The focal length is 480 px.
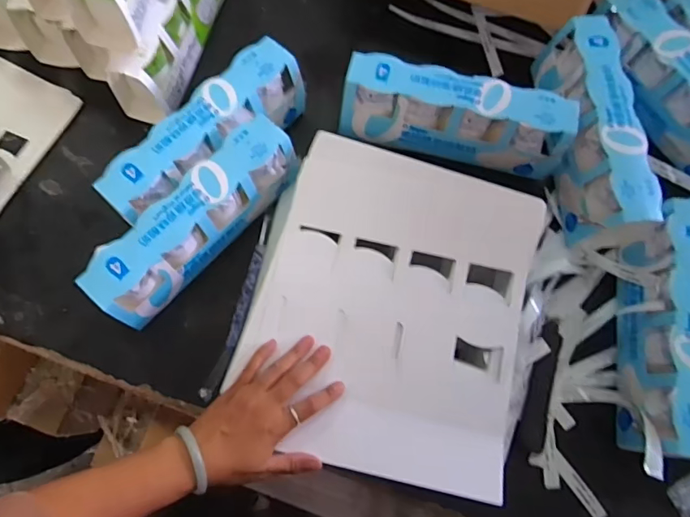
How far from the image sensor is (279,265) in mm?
526

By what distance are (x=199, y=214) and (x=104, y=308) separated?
0.441 feet

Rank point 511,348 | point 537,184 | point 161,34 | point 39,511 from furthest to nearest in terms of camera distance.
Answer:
1. point 537,184
2. point 161,34
3. point 511,348
4. point 39,511

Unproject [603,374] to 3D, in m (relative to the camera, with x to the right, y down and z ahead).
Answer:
(0.308, 0.140, 0.591)

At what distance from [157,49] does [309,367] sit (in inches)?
16.13

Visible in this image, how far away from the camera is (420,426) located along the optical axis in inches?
19.41

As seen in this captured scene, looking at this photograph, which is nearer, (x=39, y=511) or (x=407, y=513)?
(x=39, y=511)

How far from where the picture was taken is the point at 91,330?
54.6 cm

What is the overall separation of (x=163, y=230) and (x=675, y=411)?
0.545 m

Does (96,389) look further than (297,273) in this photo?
Yes

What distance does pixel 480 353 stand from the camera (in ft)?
1.705

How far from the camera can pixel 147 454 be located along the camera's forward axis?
1.319 feet

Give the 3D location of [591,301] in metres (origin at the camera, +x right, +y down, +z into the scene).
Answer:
(0.300, 0.053, 0.604)

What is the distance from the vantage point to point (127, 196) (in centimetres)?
50.0

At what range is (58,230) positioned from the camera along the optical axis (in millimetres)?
574

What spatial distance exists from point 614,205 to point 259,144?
40.0 centimetres

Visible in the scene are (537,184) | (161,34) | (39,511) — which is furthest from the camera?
(537,184)

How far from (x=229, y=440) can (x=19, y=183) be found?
43.6cm

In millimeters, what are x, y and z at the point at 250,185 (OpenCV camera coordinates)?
(-108, -82, 531)

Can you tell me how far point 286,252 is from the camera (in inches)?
20.86

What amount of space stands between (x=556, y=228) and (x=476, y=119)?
0.178m

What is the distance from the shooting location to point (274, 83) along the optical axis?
22.22 inches

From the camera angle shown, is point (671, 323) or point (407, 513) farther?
point (407, 513)
